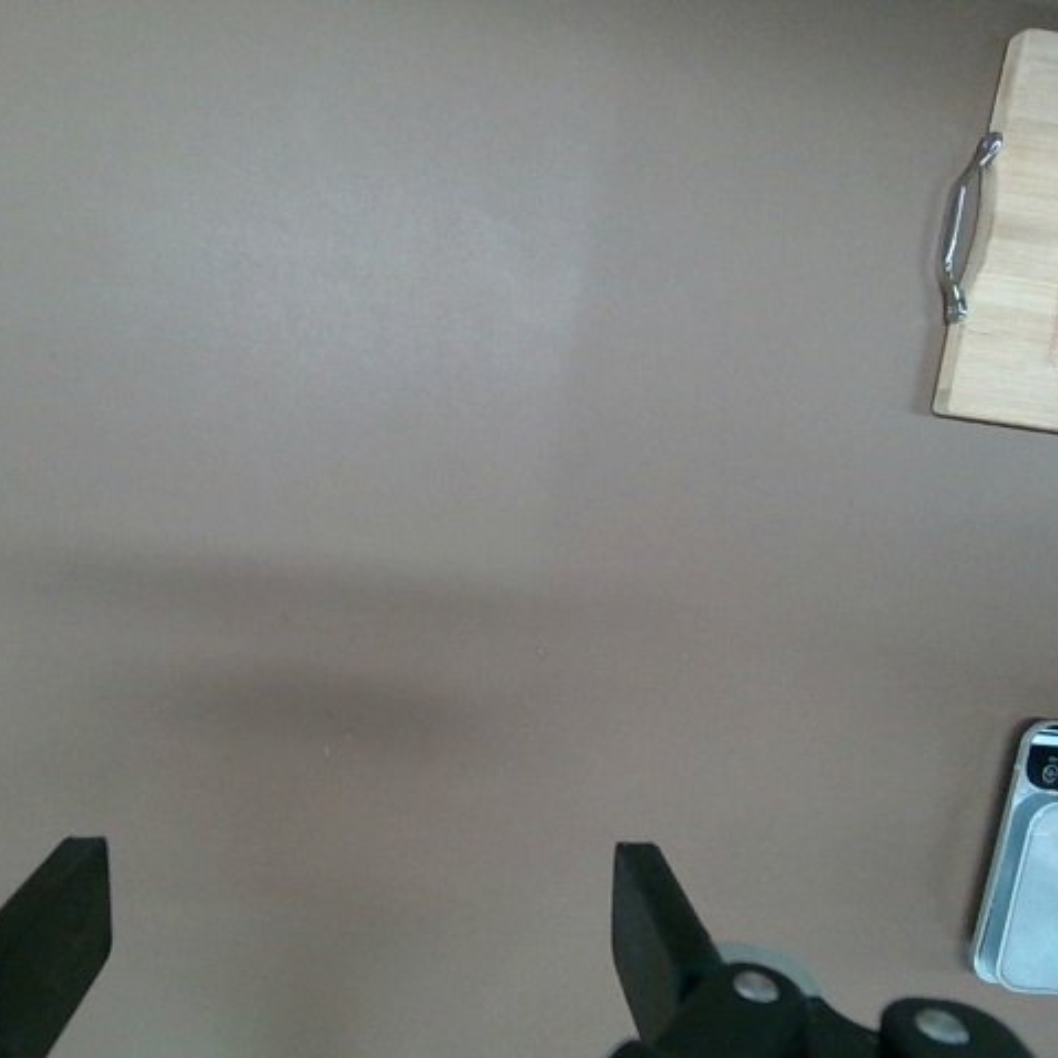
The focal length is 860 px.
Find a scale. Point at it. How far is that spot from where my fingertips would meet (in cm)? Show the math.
Where the fingertips would meet: at (365, 861), depth ~ 16.4 cm
Scale: at (1045, 931), depth ~ 60.1 cm
Forward = object depth - fingertip depth = 60.1 - 16.4 = 43.7 cm
Right of the fingertips ~ 45.5 cm
Down from the fingertips ~ 21.6 cm
Straight-line distance = sqrt(forward**2 + right**2 + down**2) = sqrt(43.7**2 + 45.5**2 + 21.6**2) = 66.7 cm
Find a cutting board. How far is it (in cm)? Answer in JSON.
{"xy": [1012, 373], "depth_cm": 56.2}
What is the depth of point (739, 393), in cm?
55.7
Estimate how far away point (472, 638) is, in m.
0.568
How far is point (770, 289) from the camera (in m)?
0.548
